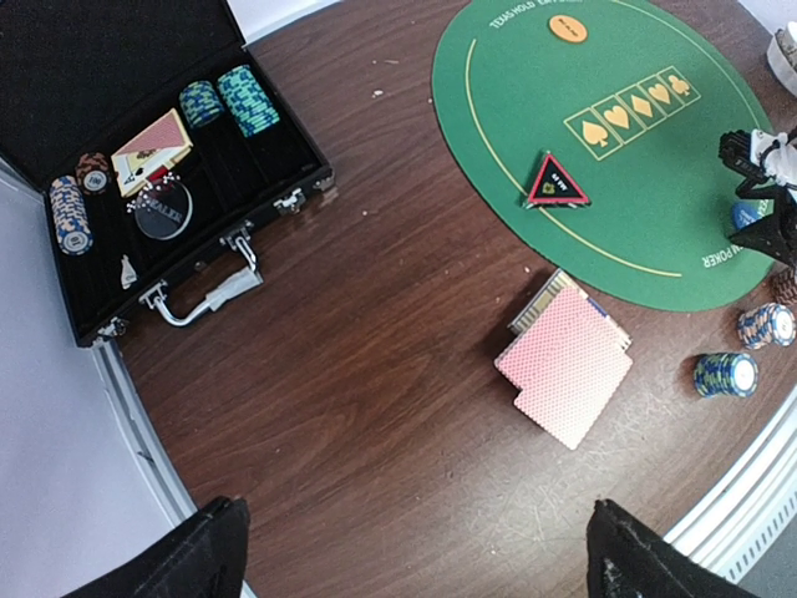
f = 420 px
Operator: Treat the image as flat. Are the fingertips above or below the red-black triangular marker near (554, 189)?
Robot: Below.
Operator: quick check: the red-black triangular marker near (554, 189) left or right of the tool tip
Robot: Right.
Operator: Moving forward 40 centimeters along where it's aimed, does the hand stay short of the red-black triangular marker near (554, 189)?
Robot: No.
